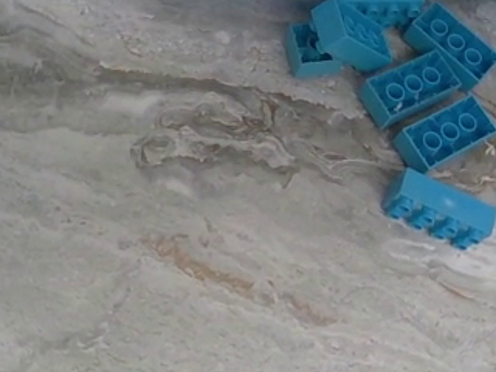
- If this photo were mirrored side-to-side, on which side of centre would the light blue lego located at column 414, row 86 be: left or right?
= left
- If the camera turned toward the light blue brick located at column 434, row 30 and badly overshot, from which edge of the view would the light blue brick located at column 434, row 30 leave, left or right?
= left
